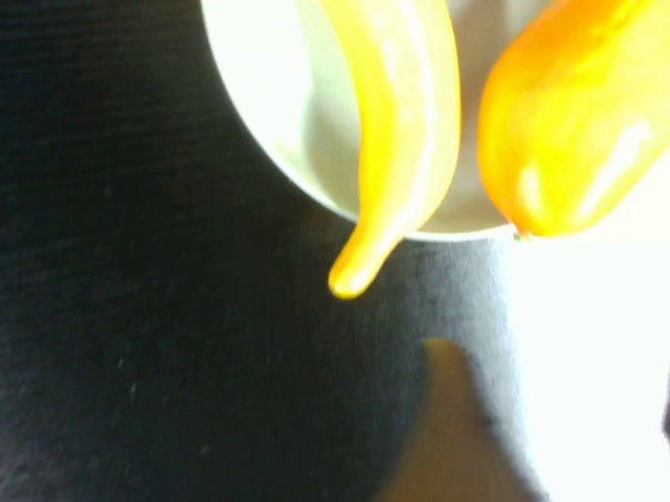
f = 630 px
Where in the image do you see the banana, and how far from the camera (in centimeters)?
(403,137), 20.7 centimeters
